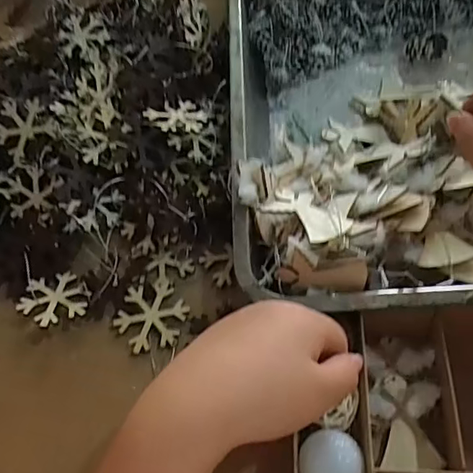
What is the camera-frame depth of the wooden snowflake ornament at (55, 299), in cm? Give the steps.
Opposite edges: (16, 310), (87, 288)
Actual span parallel to the image plane: about 5.8 cm
Apparent span = sqrt((87 - 16)^2 + (310 - 288)^2) = 74 px
Focal length: about 480 px
Distance = focal length * actual span / apparent span = 480 * 5.8 / 74 = 37.6 cm
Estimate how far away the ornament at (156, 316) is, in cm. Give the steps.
Opposite edges: (132, 351), (189, 306)
Actual span parallel to the image plane: about 5.6 cm
Apparent span = sqrt((189 - 132)^2 + (351 - 306)^2) = 73 px
Distance = focal length * actual span / apparent span = 480 * 5.6 / 73 = 36.8 cm
